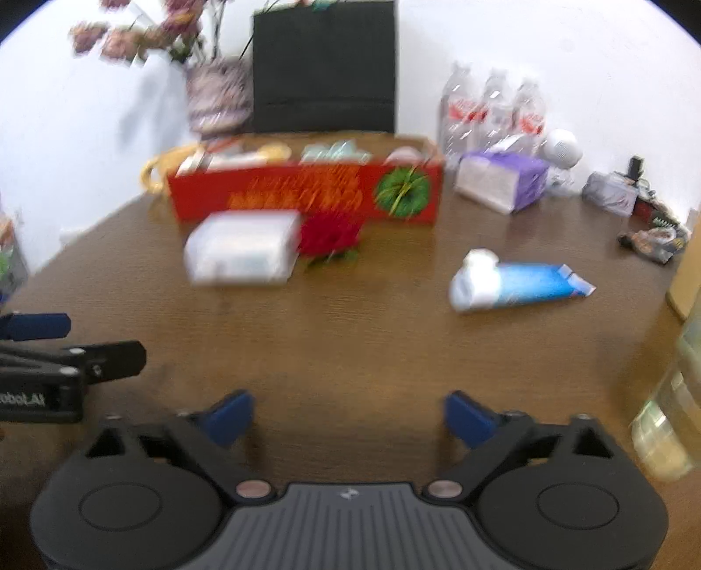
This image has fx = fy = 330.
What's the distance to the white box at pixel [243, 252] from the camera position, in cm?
23.0 centimetres
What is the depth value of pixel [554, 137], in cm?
45.8 centimetres
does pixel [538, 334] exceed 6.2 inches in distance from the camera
yes
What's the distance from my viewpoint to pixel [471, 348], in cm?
19.3 centimetres
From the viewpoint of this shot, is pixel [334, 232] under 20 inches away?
yes
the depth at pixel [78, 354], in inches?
3.7 inches
